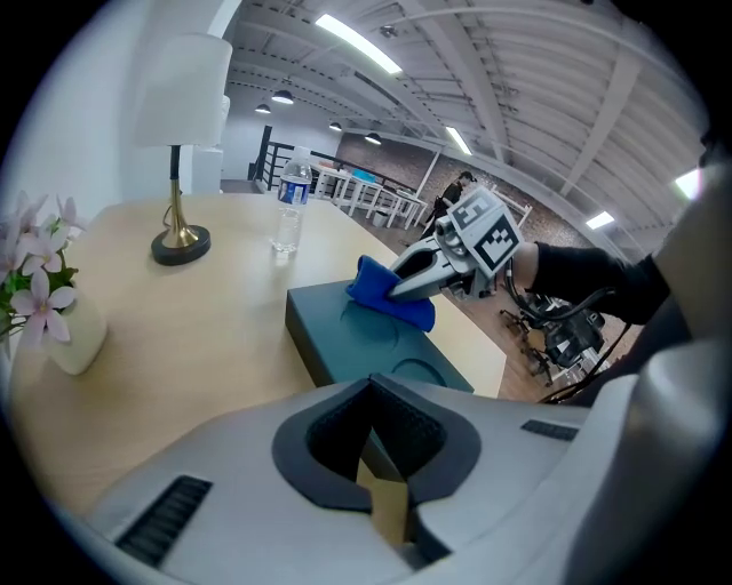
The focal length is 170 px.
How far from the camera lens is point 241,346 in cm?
19.2

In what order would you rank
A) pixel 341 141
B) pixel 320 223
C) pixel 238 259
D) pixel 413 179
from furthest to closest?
pixel 341 141 → pixel 413 179 → pixel 320 223 → pixel 238 259

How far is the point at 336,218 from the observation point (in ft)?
2.22

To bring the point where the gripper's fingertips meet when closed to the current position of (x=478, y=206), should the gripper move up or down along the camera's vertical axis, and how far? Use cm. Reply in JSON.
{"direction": "up", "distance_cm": 15.0}

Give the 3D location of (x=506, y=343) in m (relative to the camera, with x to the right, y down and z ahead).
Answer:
(1.941, 0.764, 1.981)

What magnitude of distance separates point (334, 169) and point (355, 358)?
320.3 centimetres

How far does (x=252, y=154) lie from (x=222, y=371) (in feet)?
17.48

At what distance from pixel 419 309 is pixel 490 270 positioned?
11.3 centimetres

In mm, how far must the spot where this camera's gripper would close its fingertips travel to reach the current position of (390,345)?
98

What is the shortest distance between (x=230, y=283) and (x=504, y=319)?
3501mm

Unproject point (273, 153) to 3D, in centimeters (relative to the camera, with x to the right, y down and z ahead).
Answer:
(-160.9, -234.0, 230.8)

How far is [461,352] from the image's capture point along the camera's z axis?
0.34m

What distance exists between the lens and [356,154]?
17.925 ft

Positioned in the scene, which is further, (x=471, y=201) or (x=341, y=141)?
(x=341, y=141)

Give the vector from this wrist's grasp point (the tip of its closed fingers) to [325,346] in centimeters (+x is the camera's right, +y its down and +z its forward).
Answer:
(-5.1, 0.6, 6.0)

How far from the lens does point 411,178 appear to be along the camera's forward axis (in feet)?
15.55

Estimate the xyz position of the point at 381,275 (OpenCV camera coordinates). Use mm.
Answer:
(19, -18, 235)

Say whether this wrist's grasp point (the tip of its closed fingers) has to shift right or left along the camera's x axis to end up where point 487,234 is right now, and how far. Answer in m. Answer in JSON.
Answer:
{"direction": "right", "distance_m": 0.122}

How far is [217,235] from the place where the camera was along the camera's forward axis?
32.7 cm

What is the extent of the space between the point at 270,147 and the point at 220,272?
4.19 meters

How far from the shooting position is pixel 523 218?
3.12 metres

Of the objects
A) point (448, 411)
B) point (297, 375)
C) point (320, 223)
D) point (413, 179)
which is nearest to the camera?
point (448, 411)

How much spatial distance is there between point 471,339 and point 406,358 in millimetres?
299

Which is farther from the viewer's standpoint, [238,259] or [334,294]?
[238,259]

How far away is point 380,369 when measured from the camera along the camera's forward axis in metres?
0.17

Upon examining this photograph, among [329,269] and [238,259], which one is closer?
[238,259]

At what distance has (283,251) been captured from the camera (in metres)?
0.37
